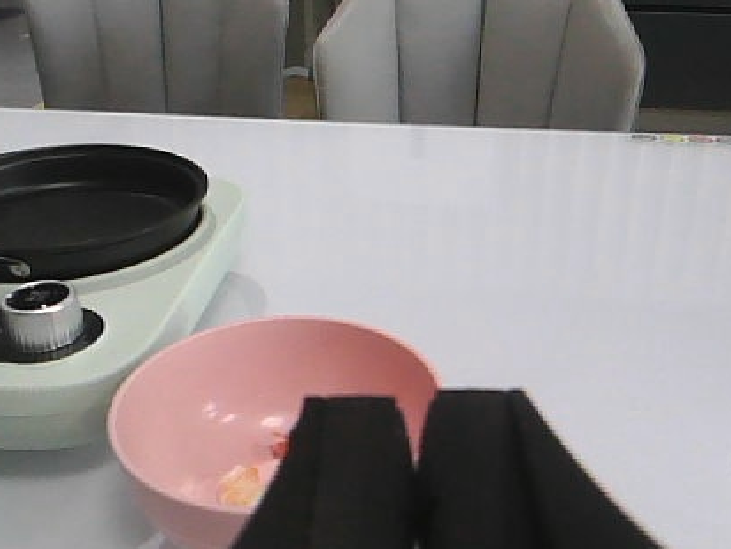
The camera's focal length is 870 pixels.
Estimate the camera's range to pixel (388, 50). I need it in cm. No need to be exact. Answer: About 131 centimetres.
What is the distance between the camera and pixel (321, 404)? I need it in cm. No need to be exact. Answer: It's 11 centimetres away.
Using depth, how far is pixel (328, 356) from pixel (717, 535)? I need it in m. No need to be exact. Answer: My estimate is 0.18 metres.
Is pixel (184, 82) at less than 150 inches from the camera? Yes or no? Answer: yes
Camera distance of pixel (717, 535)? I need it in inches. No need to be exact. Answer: It's 15 inches away.
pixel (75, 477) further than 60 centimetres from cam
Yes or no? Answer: no
